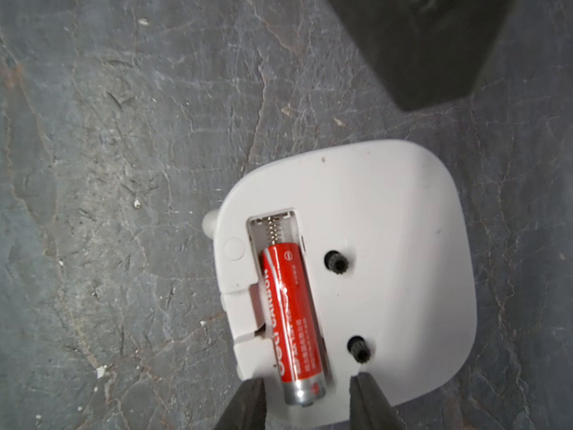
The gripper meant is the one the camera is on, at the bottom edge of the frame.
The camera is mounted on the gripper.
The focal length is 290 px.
Fingertips to the red-orange battery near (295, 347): how far?
1.6 centimeters
